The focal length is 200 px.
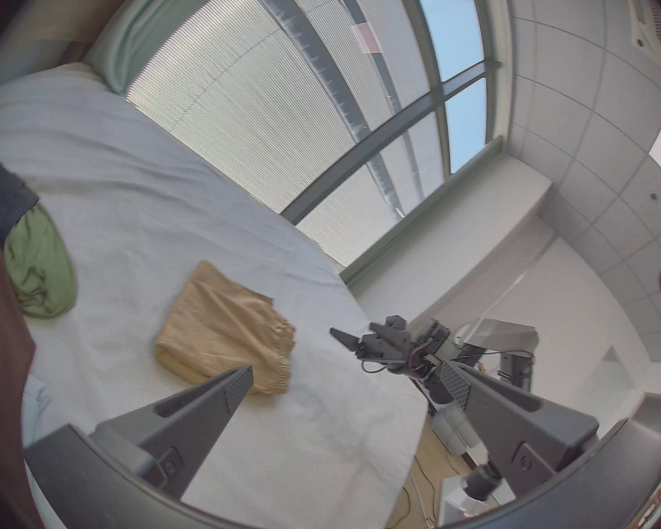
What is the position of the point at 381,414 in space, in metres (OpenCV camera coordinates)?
(0.154, 0.473, 0.532)

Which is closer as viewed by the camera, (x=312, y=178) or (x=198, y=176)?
(x=198, y=176)

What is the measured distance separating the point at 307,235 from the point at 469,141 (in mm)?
2174

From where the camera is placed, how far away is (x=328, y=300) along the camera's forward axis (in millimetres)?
943

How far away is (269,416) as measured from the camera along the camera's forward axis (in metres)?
0.286

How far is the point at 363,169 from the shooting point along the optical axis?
1478mm

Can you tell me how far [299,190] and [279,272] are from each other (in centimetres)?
95.8

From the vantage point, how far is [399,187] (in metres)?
1.805

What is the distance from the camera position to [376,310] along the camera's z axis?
6.861ft

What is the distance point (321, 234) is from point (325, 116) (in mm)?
930

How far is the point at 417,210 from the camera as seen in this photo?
6.664 ft

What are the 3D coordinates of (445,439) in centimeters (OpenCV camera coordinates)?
(119.0, 186.5, 149.3)

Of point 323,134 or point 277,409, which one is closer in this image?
point 277,409

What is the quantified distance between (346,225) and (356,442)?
5.409ft

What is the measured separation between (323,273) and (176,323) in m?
0.976

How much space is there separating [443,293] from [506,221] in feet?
3.631

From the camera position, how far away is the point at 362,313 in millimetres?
1280

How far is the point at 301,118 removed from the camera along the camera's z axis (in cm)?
107.4

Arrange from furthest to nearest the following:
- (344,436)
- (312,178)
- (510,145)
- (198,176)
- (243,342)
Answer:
1. (510,145)
2. (312,178)
3. (198,176)
4. (344,436)
5. (243,342)

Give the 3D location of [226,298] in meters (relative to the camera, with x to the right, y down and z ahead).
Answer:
(-0.192, 0.061, 0.348)

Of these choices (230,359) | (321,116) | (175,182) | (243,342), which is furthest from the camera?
(321,116)

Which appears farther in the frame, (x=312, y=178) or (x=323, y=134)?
(x=312, y=178)

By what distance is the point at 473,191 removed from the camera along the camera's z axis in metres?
1.958
